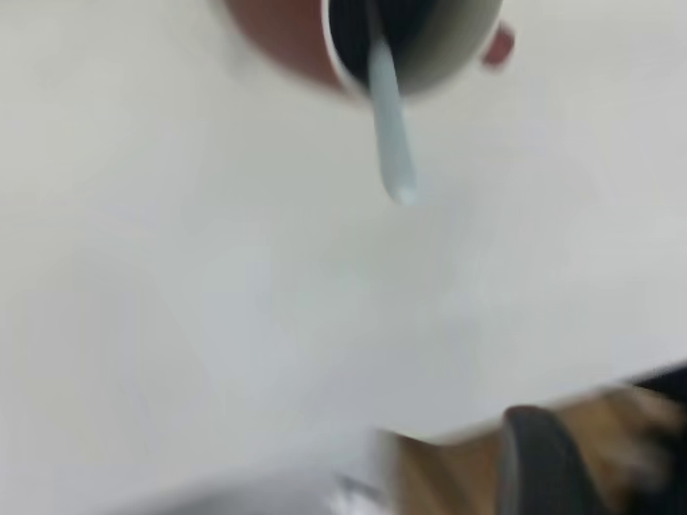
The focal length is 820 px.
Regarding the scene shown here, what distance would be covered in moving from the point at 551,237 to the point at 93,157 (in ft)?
0.982

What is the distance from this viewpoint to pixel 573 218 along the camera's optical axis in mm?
533

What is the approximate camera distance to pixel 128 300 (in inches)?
15.53

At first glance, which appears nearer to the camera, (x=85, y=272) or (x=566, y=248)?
(x=85, y=272)

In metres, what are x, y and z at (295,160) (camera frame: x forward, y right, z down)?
(0.405, -0.024, -0.048)

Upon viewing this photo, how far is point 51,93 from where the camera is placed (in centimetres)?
33.3

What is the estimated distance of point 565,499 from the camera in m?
0.095

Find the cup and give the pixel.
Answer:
[289,16]

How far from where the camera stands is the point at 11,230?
351 millimetres

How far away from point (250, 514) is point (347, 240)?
0.187 metres

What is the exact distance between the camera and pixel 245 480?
489mm

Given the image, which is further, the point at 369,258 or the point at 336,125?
the point at 369,258

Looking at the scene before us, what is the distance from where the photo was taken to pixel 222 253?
16.11 inches

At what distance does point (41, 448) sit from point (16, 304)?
84 mm

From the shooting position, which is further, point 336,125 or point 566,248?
point 566,248

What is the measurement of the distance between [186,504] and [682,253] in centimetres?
39.4

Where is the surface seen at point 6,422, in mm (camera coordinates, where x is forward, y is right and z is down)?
(392, -160, 79)

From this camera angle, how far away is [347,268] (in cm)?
45.4
